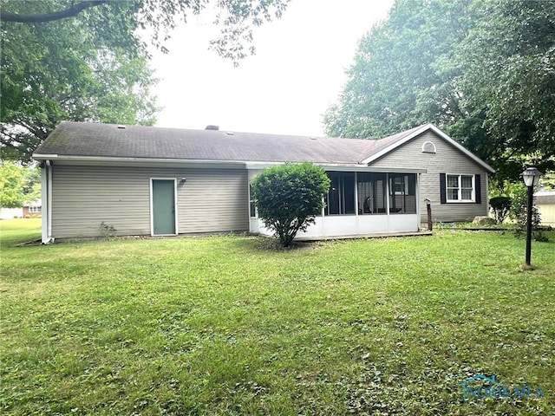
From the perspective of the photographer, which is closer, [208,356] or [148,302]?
[208,356]

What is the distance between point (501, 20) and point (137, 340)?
38.5 ft

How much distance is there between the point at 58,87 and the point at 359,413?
10.6 m

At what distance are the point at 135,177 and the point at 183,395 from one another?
9.42 metres

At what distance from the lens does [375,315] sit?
11.3 ft

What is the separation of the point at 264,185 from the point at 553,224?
17.4m

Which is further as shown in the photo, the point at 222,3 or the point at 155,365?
the point at 222,3

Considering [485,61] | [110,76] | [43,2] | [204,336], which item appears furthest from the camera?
[110,76]

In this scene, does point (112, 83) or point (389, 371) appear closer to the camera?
point (389, 371)

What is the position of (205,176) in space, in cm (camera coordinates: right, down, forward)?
(-248, -110, 1111)

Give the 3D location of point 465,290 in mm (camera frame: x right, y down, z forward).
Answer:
(2490, 1099, 4250)

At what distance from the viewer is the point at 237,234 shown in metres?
10.9

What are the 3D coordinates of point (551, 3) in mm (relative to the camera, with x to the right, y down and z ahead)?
(6643, -4964, 7754)

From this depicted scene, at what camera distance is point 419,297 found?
4.00m

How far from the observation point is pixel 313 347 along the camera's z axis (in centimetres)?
273

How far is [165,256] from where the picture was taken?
7.04 meters

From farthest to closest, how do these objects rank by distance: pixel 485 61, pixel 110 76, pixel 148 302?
pixel 110 76 > pixel 485 61 > pixel 148 302

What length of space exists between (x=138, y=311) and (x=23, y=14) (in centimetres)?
775

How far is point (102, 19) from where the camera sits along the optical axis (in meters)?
7.89

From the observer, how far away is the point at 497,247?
7.48 m

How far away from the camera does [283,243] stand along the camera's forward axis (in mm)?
8086

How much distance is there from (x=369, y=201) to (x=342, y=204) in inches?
67.1

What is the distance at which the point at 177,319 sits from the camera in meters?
3.44
